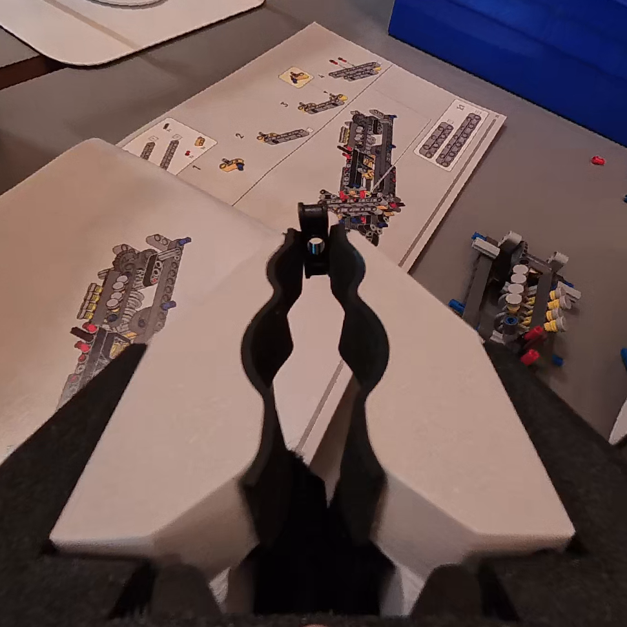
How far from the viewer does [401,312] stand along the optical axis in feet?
0.34

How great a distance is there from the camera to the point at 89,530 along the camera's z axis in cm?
6.7

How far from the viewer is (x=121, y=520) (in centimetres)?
6.8

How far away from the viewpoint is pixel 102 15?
0.40 meters

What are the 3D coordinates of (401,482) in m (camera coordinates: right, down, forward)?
(0.012, 0.023, 0.071)

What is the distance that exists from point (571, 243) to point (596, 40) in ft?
0.60

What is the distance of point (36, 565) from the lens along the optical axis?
63 mm

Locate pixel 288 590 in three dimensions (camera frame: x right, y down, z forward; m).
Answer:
(-0.009, 0.105, 0.203)

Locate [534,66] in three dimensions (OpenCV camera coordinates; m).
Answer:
(0.196, -0.220, 0.447)

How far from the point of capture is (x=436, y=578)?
0.197ft

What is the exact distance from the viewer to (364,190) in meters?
0.34

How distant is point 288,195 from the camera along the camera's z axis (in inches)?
12.67

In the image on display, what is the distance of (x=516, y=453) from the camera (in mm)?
75
